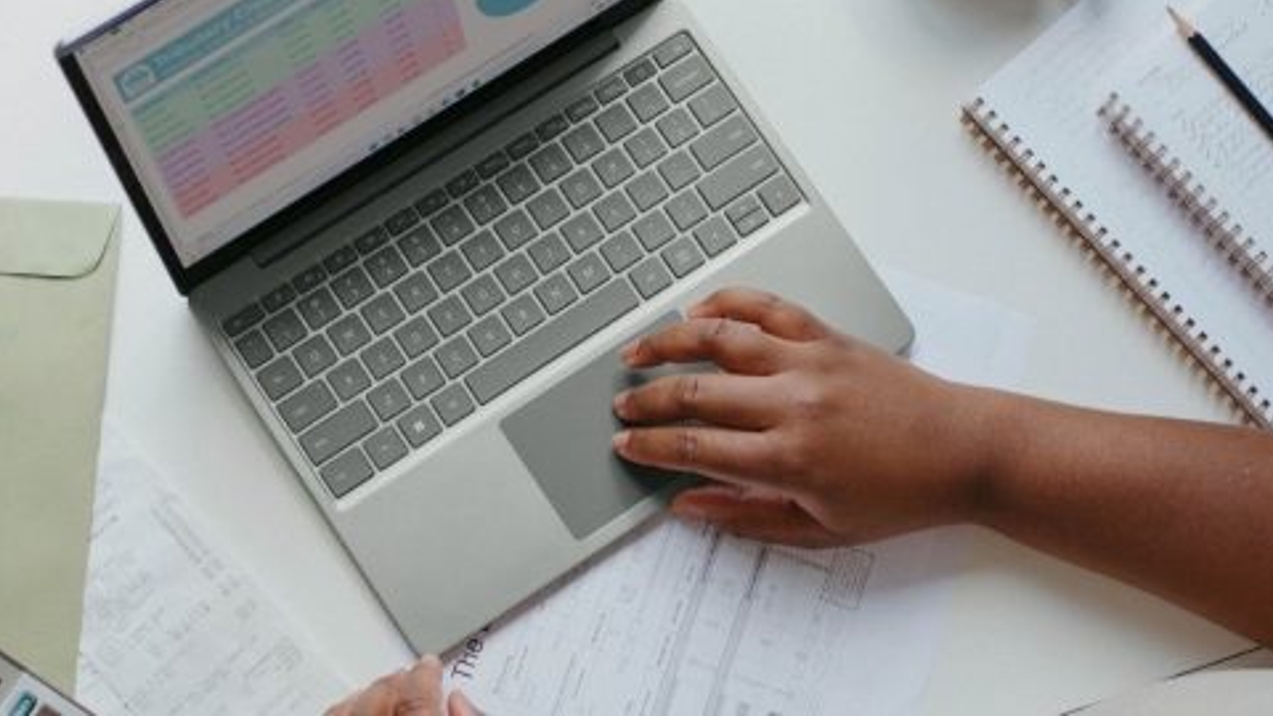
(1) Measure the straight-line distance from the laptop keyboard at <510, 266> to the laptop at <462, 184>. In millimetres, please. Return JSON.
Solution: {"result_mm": 42}
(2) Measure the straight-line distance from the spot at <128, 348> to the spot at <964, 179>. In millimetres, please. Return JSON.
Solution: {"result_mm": 380}
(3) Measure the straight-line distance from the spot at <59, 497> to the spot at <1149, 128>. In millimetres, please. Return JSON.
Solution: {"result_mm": 505}
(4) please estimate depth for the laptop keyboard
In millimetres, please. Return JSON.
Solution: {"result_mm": 1190}
